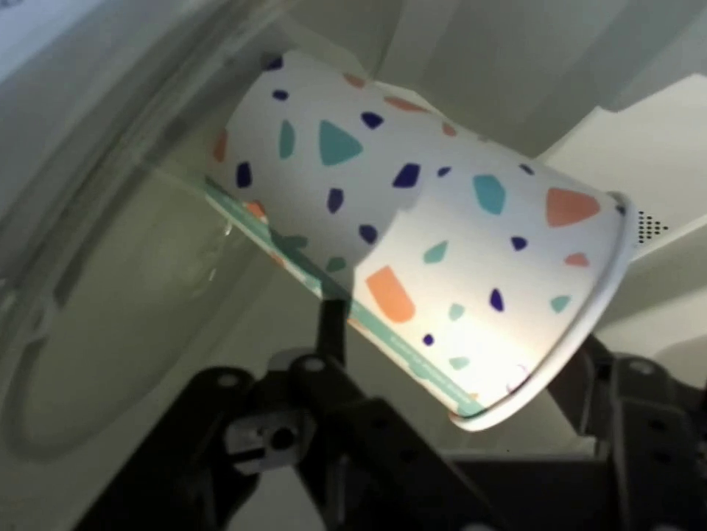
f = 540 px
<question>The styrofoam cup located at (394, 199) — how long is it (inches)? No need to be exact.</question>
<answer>5 in.</answer>
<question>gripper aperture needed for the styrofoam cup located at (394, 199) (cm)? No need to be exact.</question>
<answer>7 cm.</answer>
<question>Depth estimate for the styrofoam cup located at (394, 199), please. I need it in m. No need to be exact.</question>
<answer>0.14 m.</answer>
